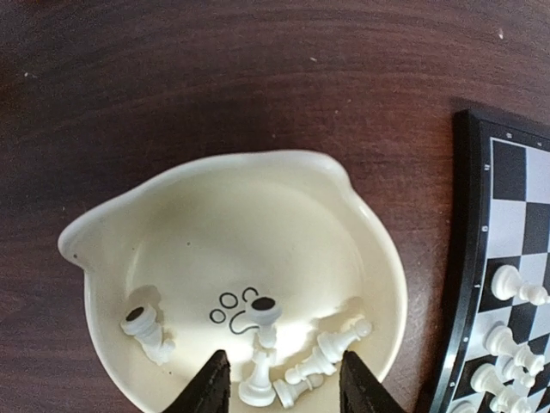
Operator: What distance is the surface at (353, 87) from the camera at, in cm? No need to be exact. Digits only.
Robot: 13
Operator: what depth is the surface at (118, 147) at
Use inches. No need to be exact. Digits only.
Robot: 5
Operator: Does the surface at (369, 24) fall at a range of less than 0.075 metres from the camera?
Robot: no
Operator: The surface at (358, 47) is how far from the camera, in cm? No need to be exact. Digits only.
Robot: 13
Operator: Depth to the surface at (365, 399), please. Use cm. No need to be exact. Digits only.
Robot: 6
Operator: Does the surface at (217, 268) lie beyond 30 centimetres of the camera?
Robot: no
